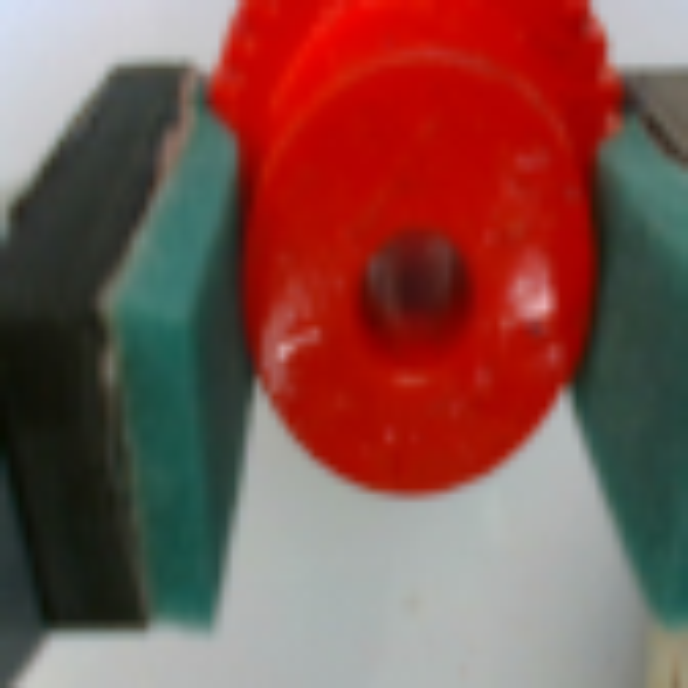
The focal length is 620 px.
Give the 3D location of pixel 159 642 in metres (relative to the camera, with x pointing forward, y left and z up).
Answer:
(0.376, 0.126, -0.199)

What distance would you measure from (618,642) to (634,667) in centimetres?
3.4

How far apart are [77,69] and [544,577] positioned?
411mm

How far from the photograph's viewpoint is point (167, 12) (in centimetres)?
28.1

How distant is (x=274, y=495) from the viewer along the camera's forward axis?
34.5 cm

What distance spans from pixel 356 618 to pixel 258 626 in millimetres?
65

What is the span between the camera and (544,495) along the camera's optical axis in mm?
360

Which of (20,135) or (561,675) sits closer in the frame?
(20,135)

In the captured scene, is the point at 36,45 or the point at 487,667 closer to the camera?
the point at 36,45

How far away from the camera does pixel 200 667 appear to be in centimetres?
38.4

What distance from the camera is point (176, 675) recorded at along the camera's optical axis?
15.12 inches

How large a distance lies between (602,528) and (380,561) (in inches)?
5.75

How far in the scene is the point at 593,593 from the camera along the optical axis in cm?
38.6

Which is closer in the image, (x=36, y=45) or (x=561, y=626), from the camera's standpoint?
(x=36, y=45)

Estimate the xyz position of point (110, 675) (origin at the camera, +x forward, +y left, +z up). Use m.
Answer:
(0.380, 0.165, -0.230)

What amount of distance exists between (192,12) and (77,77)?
69mm

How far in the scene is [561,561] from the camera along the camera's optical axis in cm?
37.3

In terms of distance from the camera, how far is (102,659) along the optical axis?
0.375m

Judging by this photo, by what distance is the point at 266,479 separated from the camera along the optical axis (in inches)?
13.45

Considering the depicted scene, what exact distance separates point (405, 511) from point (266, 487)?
3.27 inches

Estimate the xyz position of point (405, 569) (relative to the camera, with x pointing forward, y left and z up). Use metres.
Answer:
(0.367, -0.036, -0.139)
